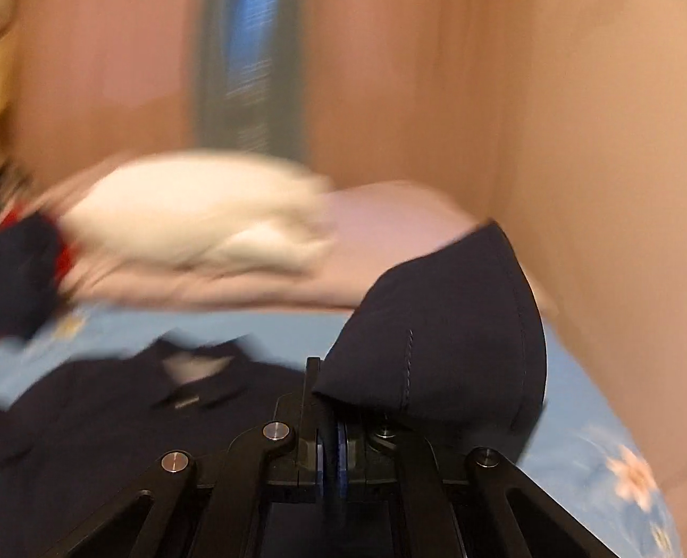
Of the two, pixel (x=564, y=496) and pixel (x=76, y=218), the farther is pixel (x=76, y=218).
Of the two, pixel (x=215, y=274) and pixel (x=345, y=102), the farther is pixel (x=345, y=102).
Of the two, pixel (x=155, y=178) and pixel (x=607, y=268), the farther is pixel (x=607, y=268).
